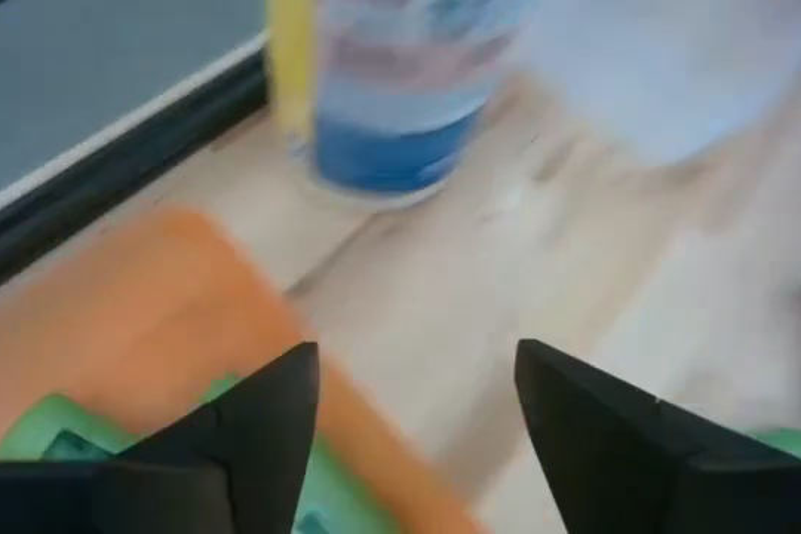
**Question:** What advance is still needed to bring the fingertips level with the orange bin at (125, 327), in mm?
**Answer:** 102

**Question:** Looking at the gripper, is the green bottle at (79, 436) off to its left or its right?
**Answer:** left

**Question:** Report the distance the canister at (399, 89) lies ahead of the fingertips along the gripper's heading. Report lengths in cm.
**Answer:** 9.6

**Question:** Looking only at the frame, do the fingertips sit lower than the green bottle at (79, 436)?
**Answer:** Nope

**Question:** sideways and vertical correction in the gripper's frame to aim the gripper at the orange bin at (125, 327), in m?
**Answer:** left: 0.128, down: 0.044

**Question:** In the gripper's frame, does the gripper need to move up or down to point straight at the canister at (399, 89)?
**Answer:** up

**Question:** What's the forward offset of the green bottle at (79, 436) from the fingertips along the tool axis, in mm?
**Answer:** 44

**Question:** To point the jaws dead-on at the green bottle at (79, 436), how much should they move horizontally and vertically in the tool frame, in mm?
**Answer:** left: 119, down: 59

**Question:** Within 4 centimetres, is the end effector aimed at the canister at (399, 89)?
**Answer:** Nope

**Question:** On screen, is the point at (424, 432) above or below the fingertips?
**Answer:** Below

